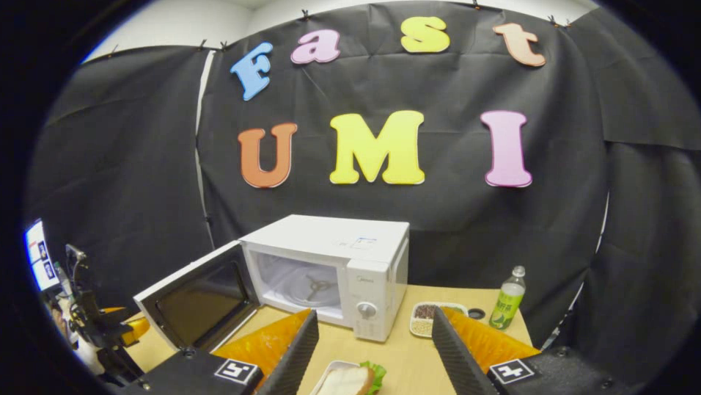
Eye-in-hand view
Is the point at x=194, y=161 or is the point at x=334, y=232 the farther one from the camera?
the point at x=194, y=161
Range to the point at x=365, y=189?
868 mm
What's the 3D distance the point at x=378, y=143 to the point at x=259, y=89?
679 mm
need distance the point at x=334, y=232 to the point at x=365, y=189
287 mm
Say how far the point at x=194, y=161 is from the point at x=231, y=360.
1416 mm
